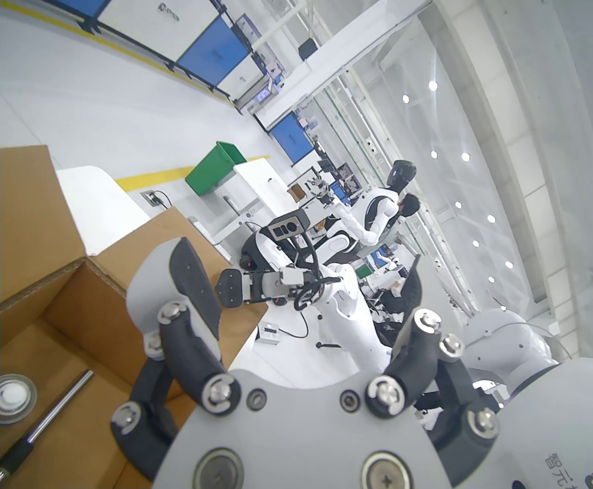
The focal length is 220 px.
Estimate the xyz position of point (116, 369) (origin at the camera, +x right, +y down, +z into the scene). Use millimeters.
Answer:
(-276, 186, 311)

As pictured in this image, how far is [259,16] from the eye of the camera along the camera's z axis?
4.57 meters

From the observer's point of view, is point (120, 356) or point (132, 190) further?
point (132, 190)

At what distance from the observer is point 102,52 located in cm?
183.9

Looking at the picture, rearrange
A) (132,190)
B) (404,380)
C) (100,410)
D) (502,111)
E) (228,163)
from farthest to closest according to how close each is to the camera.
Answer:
(502,111)
(228,163)
(132,190)
(100,410)
(404,380)

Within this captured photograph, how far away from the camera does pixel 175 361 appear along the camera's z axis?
0.07 meters

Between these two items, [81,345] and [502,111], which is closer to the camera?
[81,345]

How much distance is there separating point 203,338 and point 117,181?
1.68 metres

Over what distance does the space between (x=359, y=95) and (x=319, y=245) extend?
545.2cm

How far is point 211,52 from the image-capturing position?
3103 millimetres

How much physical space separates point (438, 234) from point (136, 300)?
682.2cm

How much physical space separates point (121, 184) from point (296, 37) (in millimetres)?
5883

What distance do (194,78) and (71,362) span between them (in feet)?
15.59

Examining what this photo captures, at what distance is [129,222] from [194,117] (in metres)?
3.05

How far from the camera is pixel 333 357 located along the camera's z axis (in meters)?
2.34

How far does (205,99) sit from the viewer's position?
141.03 inches

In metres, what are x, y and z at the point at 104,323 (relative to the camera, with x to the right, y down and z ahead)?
(-0.261, 0.105, 0.278)

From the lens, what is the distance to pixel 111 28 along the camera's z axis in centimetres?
193.0

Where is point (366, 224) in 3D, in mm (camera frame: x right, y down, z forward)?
(500, -157, 1736)

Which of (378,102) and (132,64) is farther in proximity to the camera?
(378,102)

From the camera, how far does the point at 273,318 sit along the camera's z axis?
74.36 inches

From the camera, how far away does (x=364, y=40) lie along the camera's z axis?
13.805ft

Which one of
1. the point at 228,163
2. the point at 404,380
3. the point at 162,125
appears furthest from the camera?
the point at 162,125
